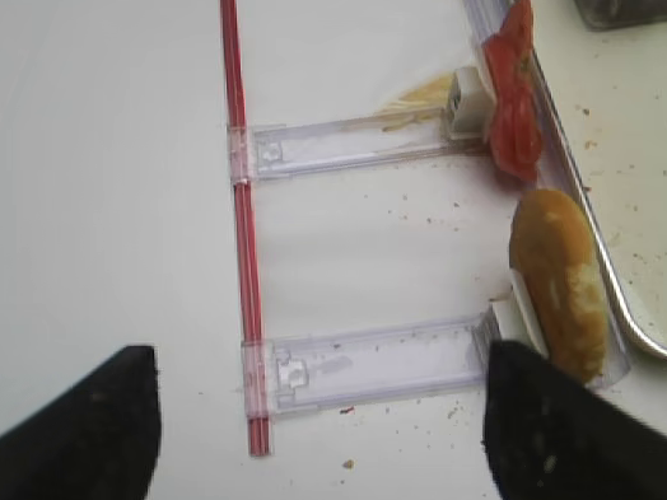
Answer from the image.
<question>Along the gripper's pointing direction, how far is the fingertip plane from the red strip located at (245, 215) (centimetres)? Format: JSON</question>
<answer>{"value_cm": 24.3}</answer>
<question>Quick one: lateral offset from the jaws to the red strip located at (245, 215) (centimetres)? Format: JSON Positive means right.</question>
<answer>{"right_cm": -4.1}</answer>
